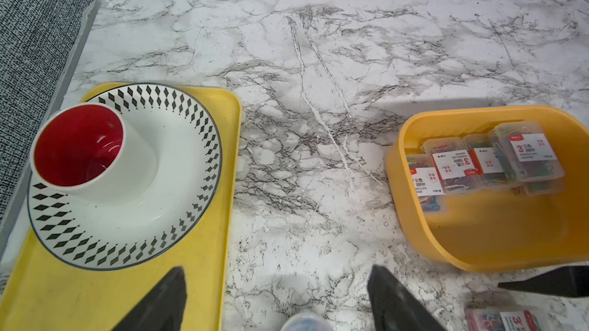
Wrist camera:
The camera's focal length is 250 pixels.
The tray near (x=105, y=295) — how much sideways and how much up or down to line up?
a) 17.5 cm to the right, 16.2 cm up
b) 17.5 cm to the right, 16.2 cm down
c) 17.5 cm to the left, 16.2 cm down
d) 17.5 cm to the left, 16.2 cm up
c
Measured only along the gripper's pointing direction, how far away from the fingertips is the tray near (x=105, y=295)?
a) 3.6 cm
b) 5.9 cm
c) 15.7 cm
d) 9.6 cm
d
